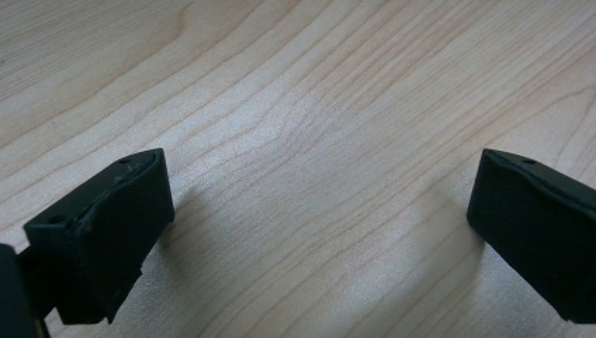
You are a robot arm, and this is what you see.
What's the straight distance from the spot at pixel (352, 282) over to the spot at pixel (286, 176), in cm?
3.8 centimeters
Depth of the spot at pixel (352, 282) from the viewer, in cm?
8.8 centimeters
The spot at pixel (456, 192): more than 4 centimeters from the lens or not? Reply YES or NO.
YES
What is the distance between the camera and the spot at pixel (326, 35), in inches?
4.8 inches
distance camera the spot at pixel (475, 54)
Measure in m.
0.120 meters
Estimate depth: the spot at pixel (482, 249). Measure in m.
0.092 meters
